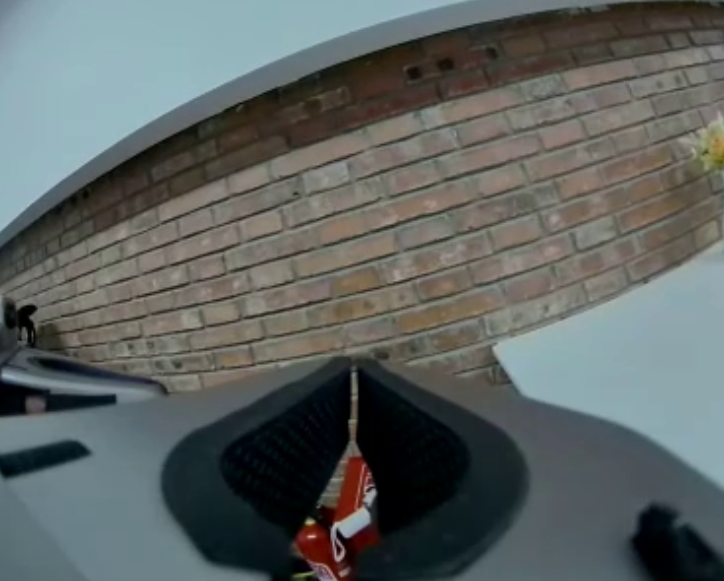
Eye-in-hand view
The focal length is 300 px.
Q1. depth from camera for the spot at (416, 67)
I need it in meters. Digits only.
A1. 0.548

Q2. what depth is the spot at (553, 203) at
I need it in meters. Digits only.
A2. 0.576

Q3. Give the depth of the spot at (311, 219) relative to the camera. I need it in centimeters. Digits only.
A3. 65.2

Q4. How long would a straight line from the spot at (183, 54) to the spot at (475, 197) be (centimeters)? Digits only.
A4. 73.1

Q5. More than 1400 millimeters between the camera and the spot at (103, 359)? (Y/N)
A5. N

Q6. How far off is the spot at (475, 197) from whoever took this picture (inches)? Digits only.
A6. 23.5

